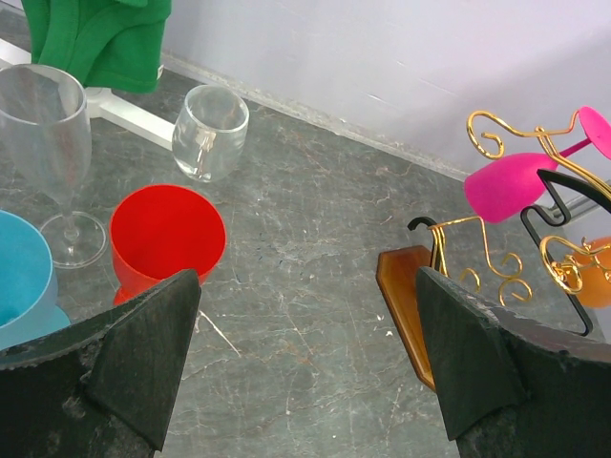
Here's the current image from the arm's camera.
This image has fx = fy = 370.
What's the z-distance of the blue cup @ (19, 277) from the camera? 11.3 in
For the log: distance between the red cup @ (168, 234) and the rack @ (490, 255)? 22.7 in
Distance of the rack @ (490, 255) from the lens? 27.0 in
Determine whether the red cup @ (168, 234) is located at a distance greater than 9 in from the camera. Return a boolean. true
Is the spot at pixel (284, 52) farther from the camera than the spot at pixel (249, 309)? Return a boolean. true
